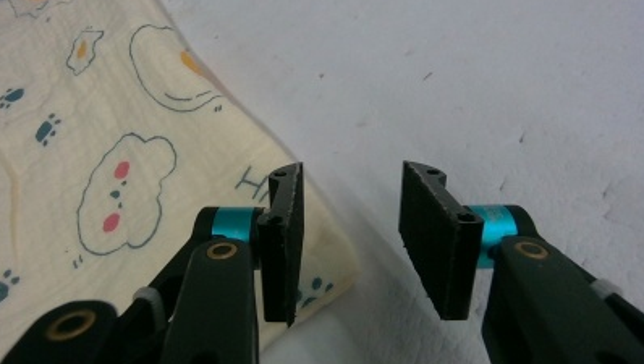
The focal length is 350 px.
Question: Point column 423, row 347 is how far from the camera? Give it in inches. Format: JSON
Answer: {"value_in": 4.0}

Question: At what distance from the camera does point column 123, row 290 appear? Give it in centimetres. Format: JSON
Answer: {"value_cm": 13.2}

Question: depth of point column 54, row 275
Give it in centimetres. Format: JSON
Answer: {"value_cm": 14.4}

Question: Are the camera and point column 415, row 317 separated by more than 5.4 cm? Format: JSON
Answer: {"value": true}

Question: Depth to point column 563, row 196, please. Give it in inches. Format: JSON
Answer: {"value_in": 4.3}

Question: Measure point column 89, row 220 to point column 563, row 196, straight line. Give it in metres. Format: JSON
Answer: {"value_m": 0.182}

